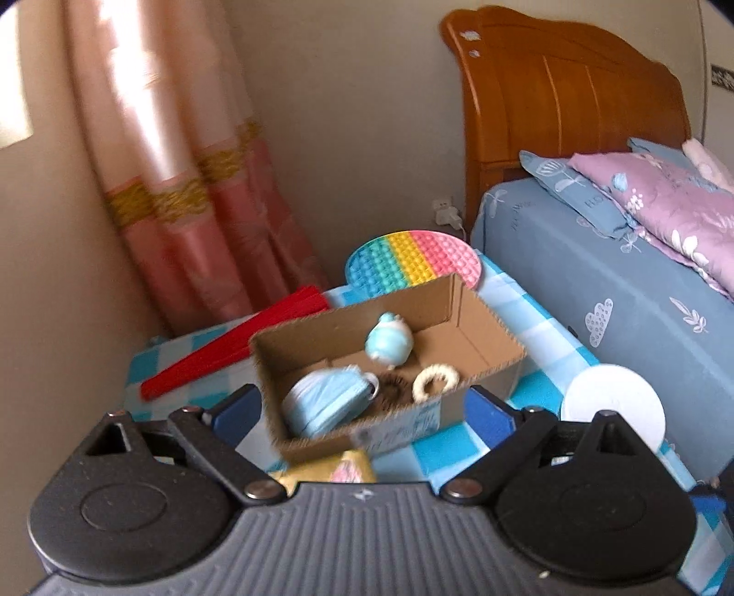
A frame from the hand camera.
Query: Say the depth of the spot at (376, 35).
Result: roughly 0.790 m
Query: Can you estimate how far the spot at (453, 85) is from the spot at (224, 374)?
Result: roughly 1.098 m
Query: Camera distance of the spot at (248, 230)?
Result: roughly 0.563 m
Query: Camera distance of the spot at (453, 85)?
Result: roughly 0.937 m
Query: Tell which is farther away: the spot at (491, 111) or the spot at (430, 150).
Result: the spot at (430, 150)
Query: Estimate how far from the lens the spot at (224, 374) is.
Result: roughly 0.386 m
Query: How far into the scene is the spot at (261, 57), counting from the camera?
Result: roughly 0.745 m
